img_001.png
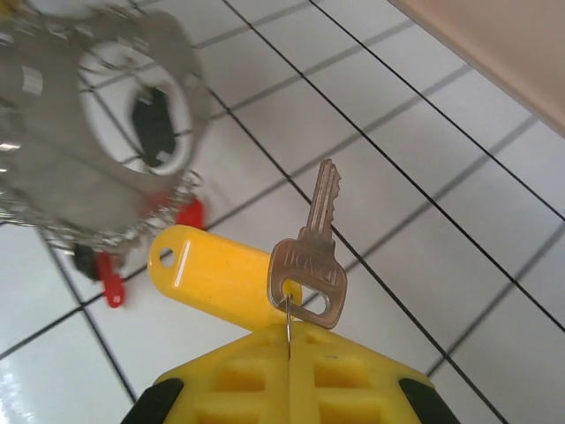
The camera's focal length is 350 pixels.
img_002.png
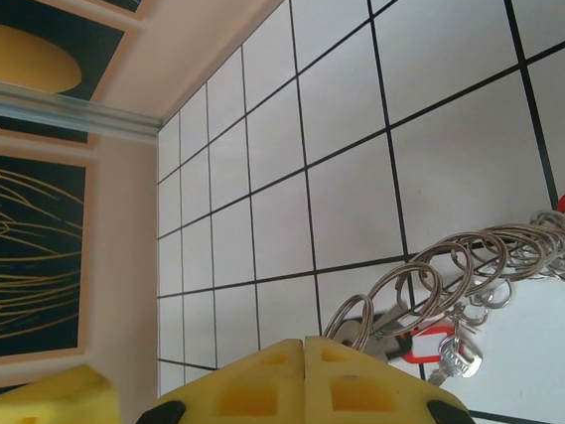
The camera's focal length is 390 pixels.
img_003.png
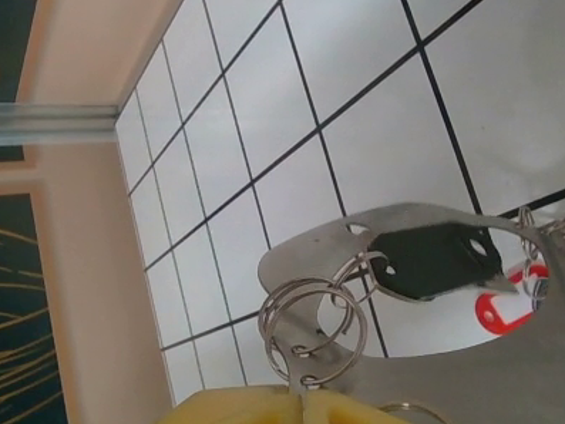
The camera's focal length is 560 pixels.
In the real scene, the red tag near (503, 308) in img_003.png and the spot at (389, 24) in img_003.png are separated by 16.4cm, point to point.
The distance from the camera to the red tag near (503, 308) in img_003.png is 26.8cm.
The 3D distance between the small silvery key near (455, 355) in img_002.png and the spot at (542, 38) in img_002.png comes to 19.6cm.
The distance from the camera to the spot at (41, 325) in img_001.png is 25.0cm.
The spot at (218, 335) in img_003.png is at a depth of 54.4cm.
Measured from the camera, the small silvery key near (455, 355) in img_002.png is 24.3cm away.
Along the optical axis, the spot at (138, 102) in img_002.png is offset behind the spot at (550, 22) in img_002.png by 50.0cm.
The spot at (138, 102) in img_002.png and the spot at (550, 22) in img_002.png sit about 65.3cm from each other.
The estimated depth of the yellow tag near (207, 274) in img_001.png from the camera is 9.9cm.
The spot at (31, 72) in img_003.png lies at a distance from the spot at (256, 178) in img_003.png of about 37.3cm.
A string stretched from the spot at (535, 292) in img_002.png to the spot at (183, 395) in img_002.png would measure 21.3cm.
